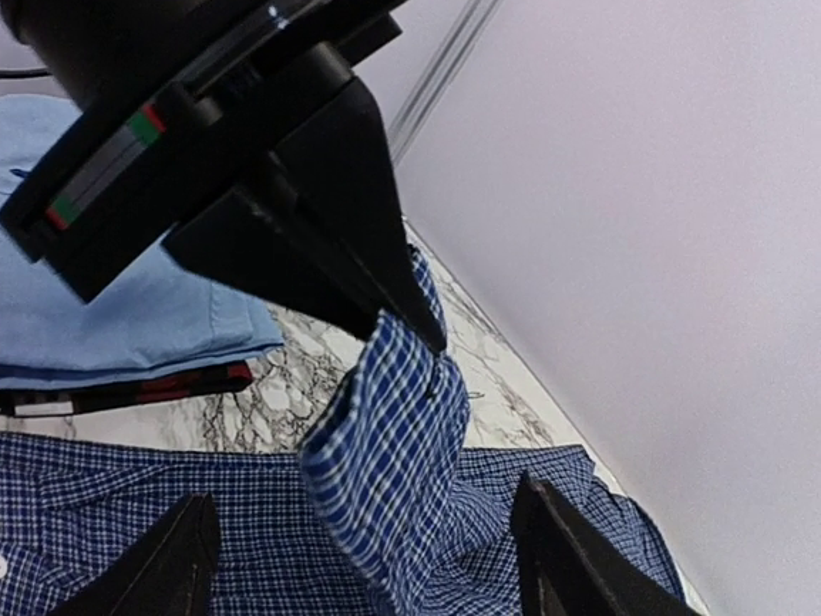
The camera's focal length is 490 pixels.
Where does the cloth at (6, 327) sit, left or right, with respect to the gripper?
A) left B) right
A
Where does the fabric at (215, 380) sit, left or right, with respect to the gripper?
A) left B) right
A
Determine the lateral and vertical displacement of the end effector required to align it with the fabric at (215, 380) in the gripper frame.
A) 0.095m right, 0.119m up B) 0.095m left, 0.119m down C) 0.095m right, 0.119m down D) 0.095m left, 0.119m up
B
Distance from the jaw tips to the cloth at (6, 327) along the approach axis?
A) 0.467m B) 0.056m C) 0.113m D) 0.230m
C
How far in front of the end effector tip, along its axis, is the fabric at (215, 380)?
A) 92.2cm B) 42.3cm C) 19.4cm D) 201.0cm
C
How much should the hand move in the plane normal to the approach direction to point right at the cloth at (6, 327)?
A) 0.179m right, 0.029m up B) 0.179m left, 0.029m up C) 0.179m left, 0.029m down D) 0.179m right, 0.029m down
C
